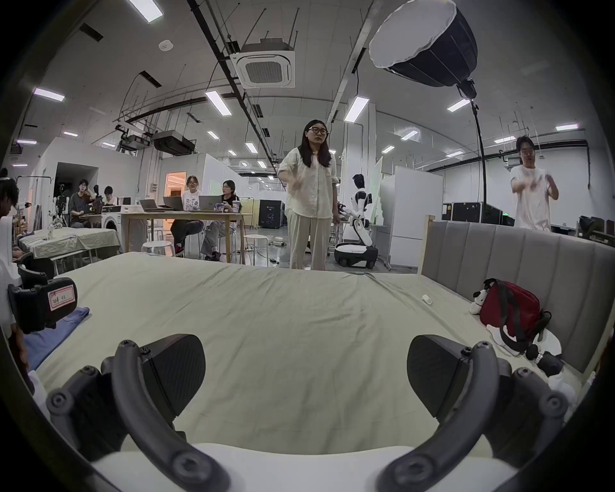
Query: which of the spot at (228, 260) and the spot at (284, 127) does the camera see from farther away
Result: spot at (284, 127)
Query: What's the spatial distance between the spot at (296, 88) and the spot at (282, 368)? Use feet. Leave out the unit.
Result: 20.8
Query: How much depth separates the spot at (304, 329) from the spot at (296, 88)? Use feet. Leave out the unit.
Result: 12.2
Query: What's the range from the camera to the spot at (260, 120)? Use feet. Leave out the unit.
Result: 19.0
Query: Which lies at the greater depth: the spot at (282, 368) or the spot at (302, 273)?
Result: spot at (302, 273)
